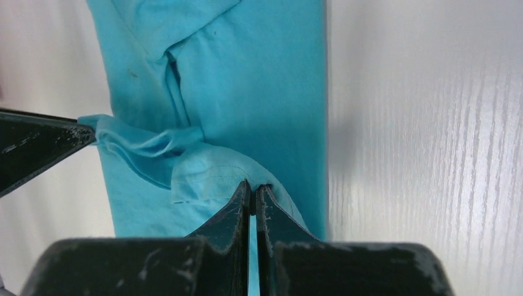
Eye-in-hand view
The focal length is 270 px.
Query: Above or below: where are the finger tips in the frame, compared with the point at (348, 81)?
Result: below
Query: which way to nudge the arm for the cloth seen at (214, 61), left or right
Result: left
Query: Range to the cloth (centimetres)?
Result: 19.6 centimeters
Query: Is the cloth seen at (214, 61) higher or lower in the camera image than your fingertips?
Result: higher
